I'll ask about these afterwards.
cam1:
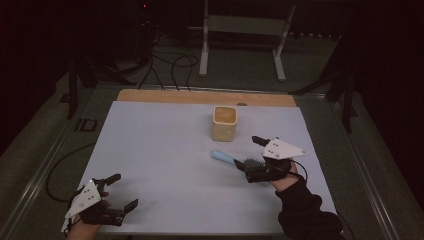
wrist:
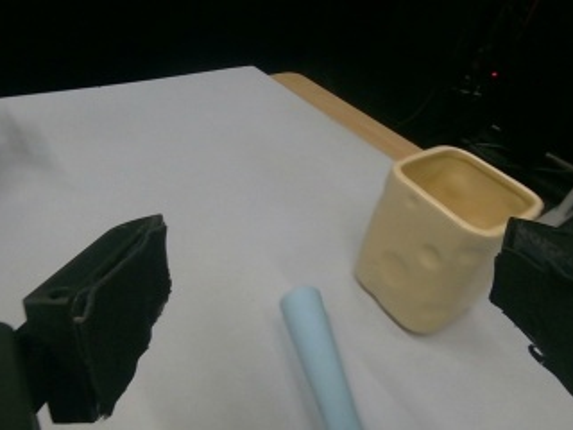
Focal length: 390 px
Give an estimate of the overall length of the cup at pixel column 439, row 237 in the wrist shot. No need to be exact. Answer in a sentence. The estimate for the length of the cup at pixel column 439, row 237 in the wrist shot is 5 in.
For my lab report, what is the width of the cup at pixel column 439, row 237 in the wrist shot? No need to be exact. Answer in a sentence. Edge to edge, the cup at pixel column 439, row 237 in the wrist shot spans 3 in.
